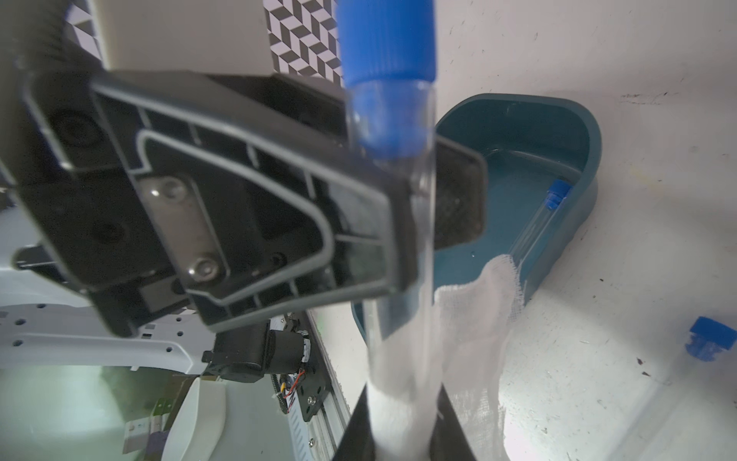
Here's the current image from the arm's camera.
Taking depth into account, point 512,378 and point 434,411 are 18 cm apart.
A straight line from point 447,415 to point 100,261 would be 10 cm long.
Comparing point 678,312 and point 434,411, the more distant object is point 678,312.
